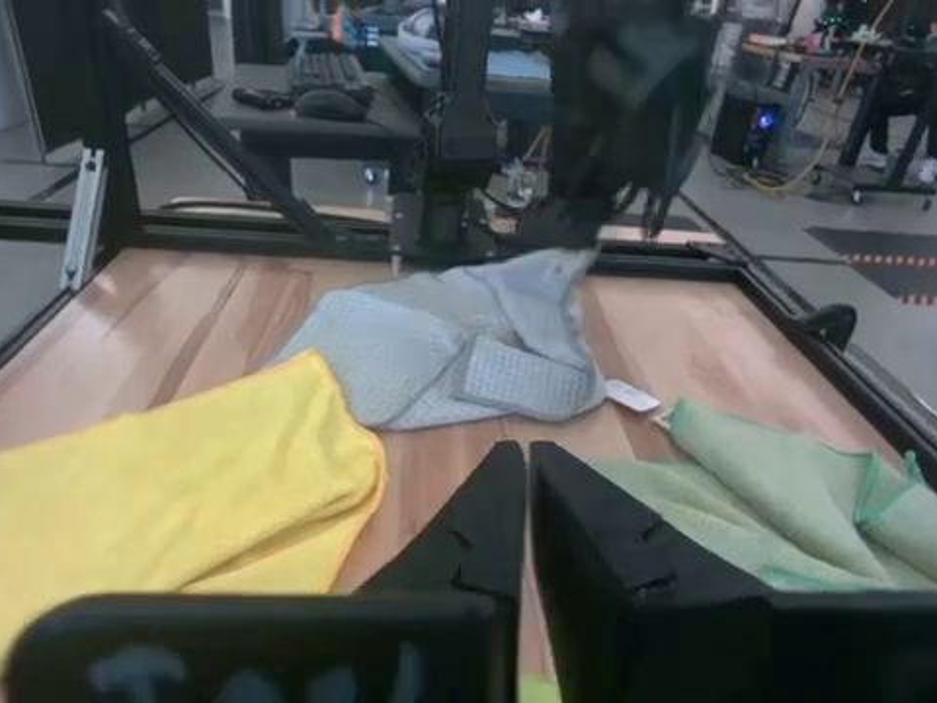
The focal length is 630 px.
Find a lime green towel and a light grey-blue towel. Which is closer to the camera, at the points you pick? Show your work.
Lime green towel: pixel (826, 520), depth ≈ 40.4 cm
Light grey-blue towel: pixel (449, 348), depth ≈ 55.3 cm
Depths: 40.4 < 55.3
Closer: lime green towel
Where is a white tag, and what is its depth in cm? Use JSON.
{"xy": [627, 397], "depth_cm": 53.7}
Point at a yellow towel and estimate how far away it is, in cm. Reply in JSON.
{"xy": [211, 495], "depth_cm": 40.0}
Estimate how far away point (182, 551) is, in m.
0.363
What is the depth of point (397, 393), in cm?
50.4
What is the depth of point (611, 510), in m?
0.077
